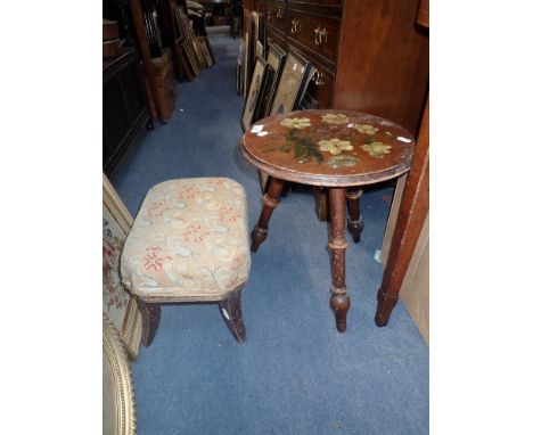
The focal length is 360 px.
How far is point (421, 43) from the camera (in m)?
0.950
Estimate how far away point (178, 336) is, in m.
0.876
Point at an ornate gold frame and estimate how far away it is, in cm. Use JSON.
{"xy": [132, 309], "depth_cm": 87.3}
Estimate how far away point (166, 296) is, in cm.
68.7
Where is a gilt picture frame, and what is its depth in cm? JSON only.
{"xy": [112, 275], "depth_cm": 80.3}
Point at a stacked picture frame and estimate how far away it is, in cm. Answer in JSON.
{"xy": [277, 89], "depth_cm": 135.7}
